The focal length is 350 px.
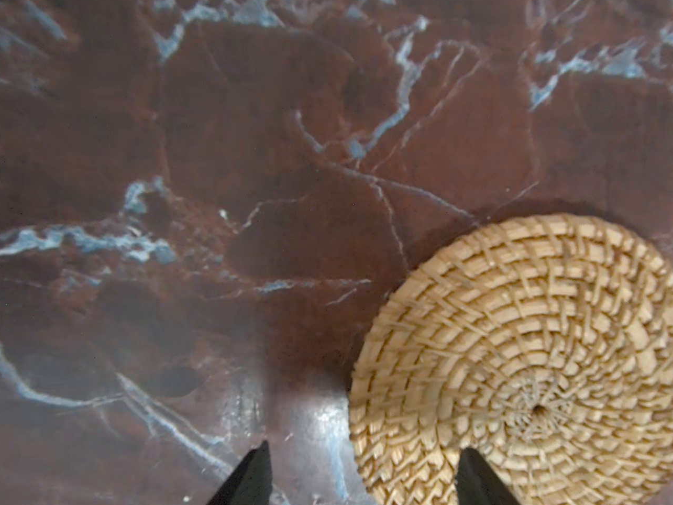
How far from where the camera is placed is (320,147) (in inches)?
3.52

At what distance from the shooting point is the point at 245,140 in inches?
3.53

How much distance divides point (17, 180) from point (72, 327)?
3.6 centimetres

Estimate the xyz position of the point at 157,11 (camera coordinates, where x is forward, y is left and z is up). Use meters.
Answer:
(0.085, 0.040, 0.051)

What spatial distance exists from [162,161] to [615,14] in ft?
0.375

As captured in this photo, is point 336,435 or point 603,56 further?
point 336,435

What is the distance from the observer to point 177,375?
102mm

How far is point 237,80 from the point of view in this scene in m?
0.087

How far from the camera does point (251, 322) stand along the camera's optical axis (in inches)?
3.86

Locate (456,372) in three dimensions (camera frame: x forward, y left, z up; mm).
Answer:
(94, -34, -31)

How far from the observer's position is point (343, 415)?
10.3 cm

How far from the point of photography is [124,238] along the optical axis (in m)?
0.095

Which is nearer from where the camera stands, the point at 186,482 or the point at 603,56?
the point at 603,56

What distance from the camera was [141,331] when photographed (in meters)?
0.100

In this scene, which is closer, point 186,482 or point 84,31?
point 84,31

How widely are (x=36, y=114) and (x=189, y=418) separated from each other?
81 mm

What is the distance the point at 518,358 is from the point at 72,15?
0.134 m

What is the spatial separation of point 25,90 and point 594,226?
0.463ft

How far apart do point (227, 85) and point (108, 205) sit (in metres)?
0.041

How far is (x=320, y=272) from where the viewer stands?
9.5 cm

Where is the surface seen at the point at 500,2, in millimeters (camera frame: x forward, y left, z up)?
(82, -39, 54)
